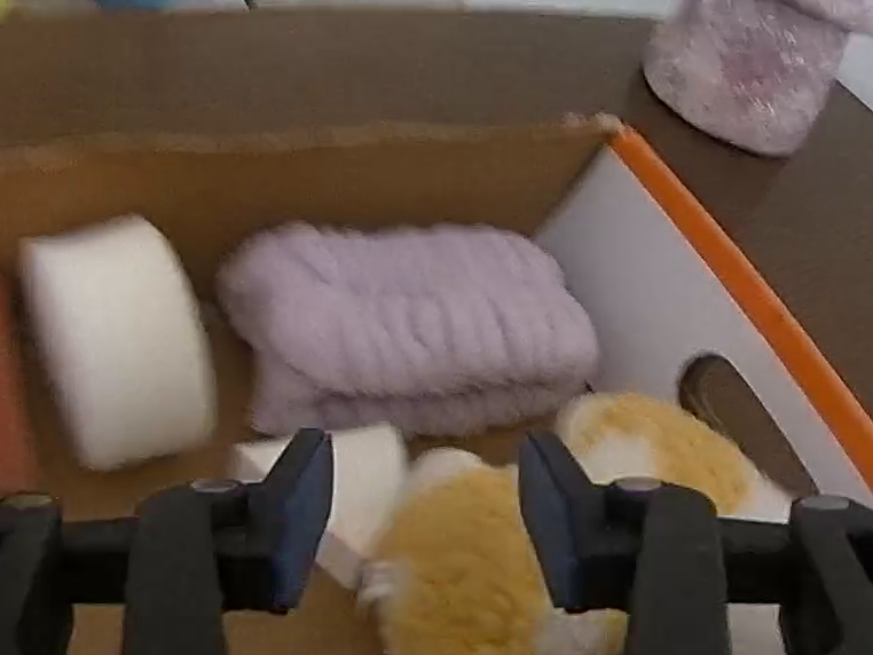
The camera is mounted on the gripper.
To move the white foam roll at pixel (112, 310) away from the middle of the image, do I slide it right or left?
left

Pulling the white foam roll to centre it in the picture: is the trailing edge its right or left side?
left

